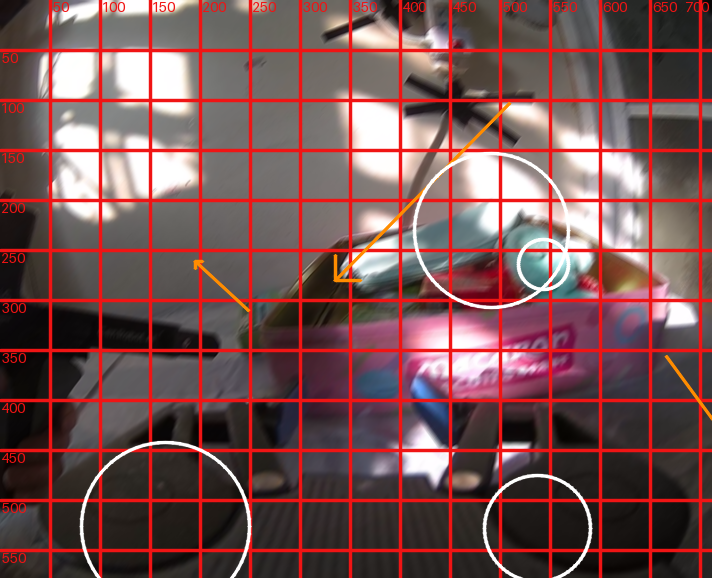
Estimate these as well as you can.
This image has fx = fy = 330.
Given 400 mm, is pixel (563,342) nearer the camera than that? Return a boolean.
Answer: True
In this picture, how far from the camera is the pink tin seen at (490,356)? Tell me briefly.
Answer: The depth is 192 mm.
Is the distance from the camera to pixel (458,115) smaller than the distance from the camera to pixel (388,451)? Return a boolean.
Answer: False
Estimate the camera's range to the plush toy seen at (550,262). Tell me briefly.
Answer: Estimated at 236 mm.
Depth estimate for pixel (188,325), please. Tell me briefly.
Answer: Close to 454 mm.
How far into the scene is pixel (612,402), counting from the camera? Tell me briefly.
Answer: Somewhere near 176 mm.
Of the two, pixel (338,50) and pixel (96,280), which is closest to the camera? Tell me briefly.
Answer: Pretty sure it's pixel (338,50).
